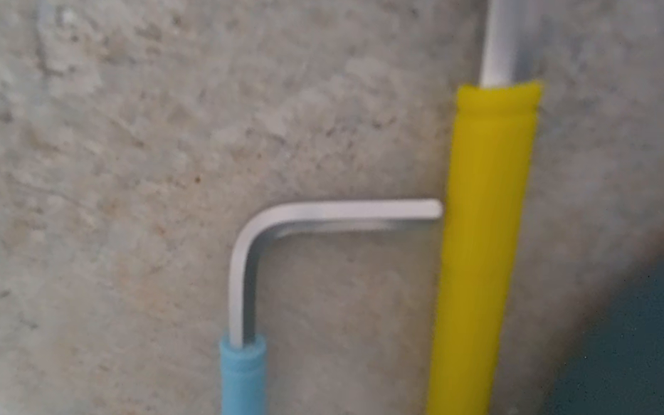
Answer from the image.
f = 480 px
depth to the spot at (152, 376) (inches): 3
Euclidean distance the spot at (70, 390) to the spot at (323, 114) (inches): 2
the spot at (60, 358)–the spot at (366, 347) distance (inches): 2
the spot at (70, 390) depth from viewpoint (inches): 3
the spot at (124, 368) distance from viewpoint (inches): 3
